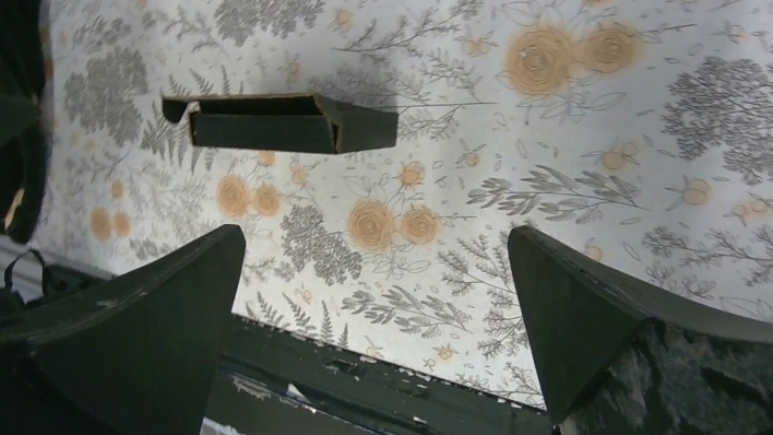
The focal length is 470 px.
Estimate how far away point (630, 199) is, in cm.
28.7
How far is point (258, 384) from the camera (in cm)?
44.5
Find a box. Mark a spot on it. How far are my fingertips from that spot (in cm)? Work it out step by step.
Where the fingertips would meet: at (375, 236), depth ≈ 14.9 cm
Box: at (304, 122), depth ≈ 29.5 cm
Ahead = object depth - fingertip depth = 29.5 - 14.9 = 14.6 cm
Right of the fingertips ≈ -4.5 cm
Down from the fingertips ≈ -5.3 cm
Total distance = √(ahead² + right² + down²) = √(14.6² + (-4.5)² + (-5.3)²) = 16.2 cm
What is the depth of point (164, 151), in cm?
47.9
